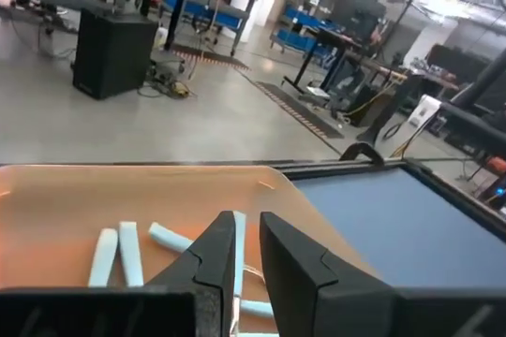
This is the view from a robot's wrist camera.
end effector lateral offset to the silver spoons seen at (x=131, y=253) ... 8.1 cm left
jaw tips to the silver spoons seen at (x=131, y=253) forward along the approach axis ... 10.7 cm
wrist-cam vertical offset from the tool axis to the silver spoons seen at (x=131, y=253) ... 8.7 cm down
